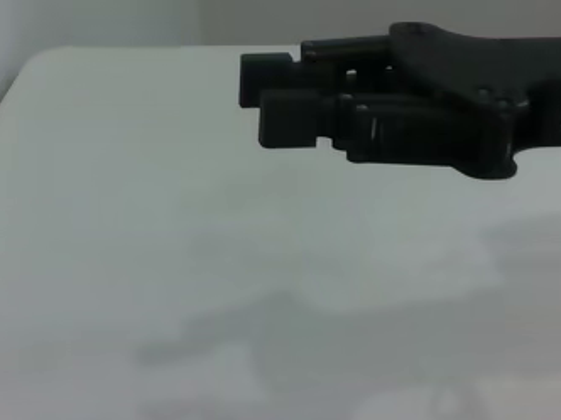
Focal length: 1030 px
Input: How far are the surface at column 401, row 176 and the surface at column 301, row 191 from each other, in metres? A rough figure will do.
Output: 0.05
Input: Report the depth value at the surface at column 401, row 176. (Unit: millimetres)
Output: 537
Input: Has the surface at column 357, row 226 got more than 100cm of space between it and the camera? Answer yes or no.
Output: No
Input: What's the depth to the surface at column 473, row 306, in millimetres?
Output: 460
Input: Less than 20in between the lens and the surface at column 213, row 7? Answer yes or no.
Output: No
